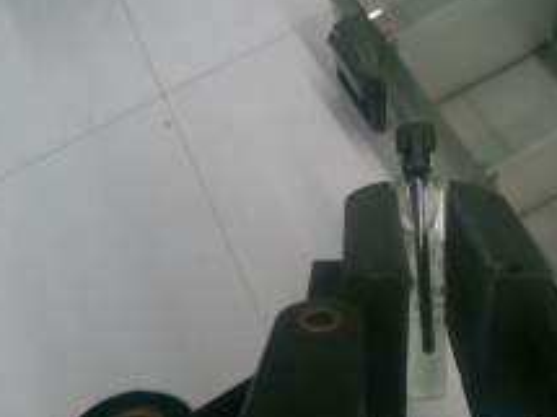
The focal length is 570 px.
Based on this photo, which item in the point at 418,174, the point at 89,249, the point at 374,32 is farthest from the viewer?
the point at 89,249

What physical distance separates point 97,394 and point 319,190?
0.299 feet

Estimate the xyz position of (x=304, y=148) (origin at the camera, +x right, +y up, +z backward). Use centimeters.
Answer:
(1.0, 2.0, -19.3)

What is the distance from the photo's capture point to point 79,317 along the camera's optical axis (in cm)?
19.0

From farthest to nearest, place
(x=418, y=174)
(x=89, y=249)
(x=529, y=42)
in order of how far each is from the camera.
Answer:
(x=89, y=249) > (x=529, y=42) > (x=418, y=174)

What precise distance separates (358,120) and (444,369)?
0.396ft

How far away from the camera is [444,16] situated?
5.87 inches

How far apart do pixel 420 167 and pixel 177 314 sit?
109 mm

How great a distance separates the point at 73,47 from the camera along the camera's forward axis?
243 mm

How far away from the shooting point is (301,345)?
67 millimetres

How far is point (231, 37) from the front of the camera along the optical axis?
0.222 m

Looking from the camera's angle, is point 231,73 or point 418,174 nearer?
point 418,174

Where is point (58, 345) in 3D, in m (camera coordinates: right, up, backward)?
(-0.067, -0.043, -0.188)

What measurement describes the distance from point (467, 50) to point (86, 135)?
140mm

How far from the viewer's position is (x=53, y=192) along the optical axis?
0.702ft

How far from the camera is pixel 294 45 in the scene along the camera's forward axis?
0.698ft

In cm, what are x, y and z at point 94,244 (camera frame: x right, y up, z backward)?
(-6.0, -1.2, -20.0)

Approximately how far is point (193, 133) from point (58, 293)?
69mm

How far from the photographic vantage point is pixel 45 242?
0.676ft

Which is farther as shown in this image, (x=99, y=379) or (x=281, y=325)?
(x=99, y=379)

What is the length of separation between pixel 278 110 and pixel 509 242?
0.135 metres

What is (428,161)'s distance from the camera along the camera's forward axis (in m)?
0.097

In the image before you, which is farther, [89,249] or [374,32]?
[89,249]
